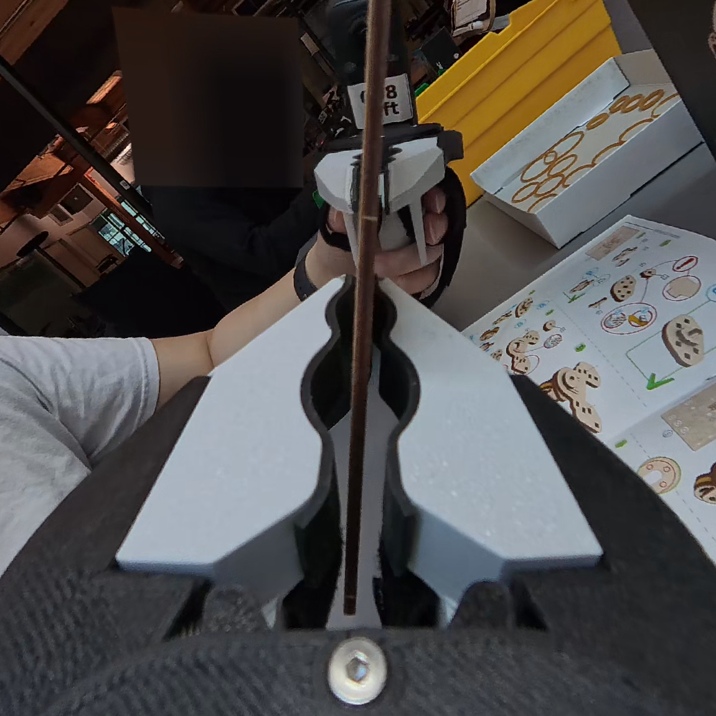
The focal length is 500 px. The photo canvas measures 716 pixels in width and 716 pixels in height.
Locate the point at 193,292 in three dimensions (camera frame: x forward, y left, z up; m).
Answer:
(1.563, 0.514, 0.214)

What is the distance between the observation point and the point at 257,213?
1.173 m

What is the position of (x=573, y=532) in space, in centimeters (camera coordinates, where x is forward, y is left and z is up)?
(6.9, -2.9, -2.3)

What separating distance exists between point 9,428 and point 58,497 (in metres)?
0.066

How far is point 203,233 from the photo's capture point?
113.3 centimetres

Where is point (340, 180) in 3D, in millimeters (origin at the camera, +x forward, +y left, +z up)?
(224, 8, 82)

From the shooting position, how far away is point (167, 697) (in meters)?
0.051

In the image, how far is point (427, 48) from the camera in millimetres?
1093

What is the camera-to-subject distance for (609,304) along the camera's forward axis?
24.6 cm

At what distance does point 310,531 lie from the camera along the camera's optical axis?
0.239 ft

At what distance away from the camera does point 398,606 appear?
22.4 cm

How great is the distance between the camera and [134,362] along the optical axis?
1.620 ft

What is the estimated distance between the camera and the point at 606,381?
22.0 cm
